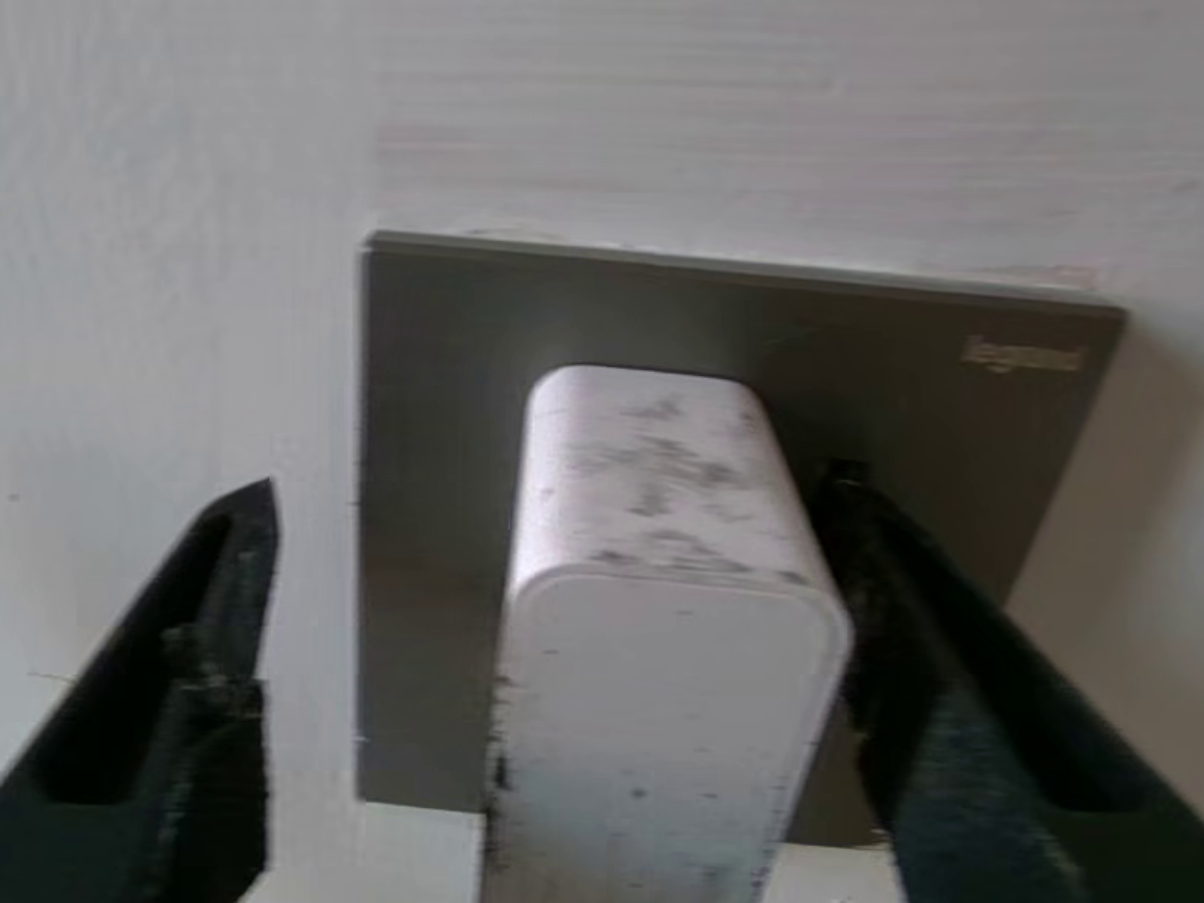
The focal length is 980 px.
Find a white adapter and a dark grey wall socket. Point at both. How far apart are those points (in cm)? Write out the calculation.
White adapter: pixel (673, 659), depth: about 8.2 cm
Dark grey wall socket: pixel (926, 378), depth: about 11.4 cm
Offset across the image: about 4.7 cm
Depth offset = 11.4 - 8.2 = 3.2 cm
Total distance = sqrt(offset across the image^2 + depth offset^2) = sqrt(4.7^2 + 3.2^2) = 5.7 cm
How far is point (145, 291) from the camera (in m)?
0.12
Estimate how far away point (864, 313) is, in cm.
11.1
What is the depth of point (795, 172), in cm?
11.0
